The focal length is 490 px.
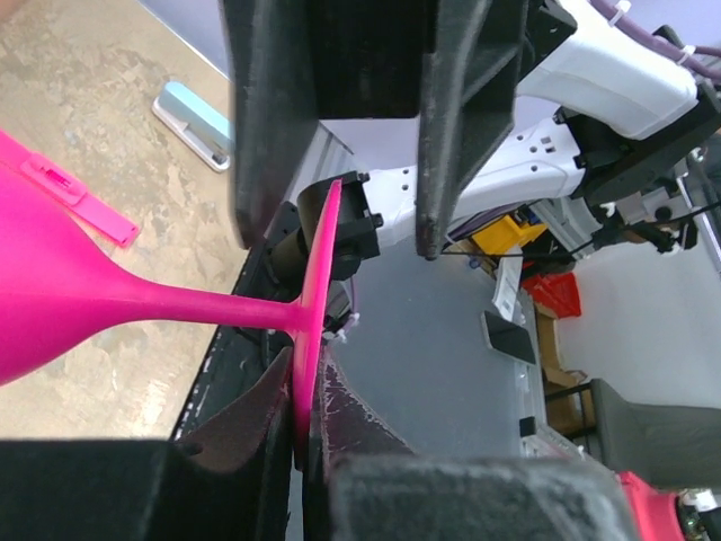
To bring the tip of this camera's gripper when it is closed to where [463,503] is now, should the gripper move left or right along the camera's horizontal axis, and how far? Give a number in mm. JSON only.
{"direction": "right", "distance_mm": 22}

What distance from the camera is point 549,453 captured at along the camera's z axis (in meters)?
0.772

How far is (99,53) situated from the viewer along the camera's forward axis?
20.00 inches

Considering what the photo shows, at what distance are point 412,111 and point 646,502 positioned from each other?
0.947 metres

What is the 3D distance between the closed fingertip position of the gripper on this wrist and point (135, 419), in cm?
29.3

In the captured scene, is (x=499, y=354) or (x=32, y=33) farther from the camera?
(x=499, y=354)

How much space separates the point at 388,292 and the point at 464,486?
643 mm

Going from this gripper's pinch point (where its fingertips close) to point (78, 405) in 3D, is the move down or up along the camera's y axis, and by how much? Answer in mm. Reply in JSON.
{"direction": "down", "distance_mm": 74}

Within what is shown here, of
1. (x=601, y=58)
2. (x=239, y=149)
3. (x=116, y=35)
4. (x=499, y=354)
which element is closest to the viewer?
(x=239, y=149)

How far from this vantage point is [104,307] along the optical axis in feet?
0.370

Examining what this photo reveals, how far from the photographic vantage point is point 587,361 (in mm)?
2775

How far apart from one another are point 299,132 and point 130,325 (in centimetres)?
32.2

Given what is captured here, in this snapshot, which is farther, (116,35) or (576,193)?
(116,35)

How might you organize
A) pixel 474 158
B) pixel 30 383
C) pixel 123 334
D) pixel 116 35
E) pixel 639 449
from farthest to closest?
pixel 639 449
pixel 116 35
pixel 123 334
pixel 30 383
pixel 474 158

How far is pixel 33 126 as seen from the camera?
16.40 inches

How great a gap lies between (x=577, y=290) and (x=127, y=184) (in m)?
3.100

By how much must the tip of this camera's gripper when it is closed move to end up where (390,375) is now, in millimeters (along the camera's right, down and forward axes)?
(52, 104, 456)

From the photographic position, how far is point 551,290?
298.6cm

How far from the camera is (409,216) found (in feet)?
1.462

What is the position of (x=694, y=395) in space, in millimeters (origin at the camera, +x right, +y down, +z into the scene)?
(1564, 584, 2323)

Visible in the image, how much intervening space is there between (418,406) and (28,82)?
0.548 m

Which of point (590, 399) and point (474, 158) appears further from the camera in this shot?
point (590, 399)

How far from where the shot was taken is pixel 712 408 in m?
2.161

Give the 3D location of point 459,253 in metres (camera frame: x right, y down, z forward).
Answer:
(0.165, -0.029, 0.826)

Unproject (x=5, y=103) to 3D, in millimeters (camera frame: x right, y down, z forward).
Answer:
(-313, -148, 408)

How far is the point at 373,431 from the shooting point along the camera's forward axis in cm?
8.4

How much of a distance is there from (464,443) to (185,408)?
39.4 cm
